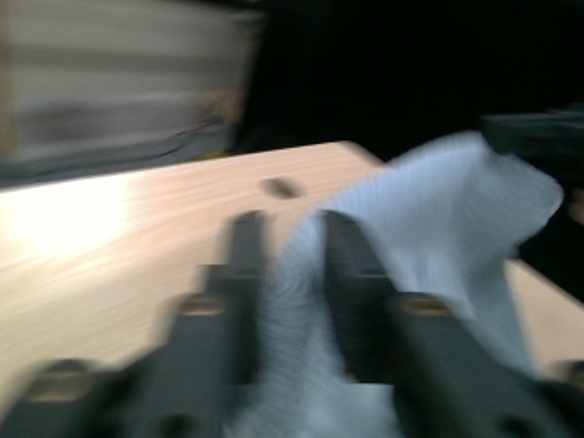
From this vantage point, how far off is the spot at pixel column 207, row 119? ~200.7 centimetres.
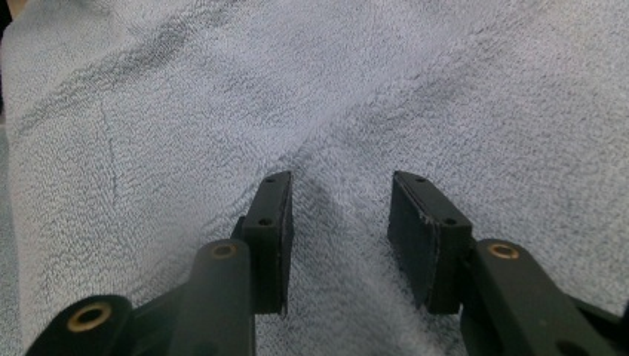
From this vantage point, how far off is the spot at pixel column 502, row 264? ~6.2 centimetres.
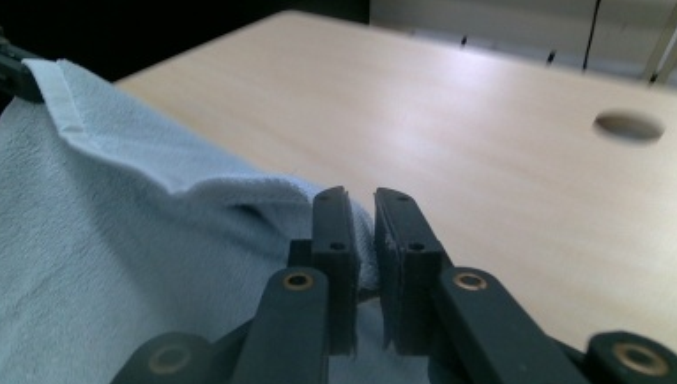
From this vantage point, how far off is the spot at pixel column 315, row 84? ~46.5 centimetres.
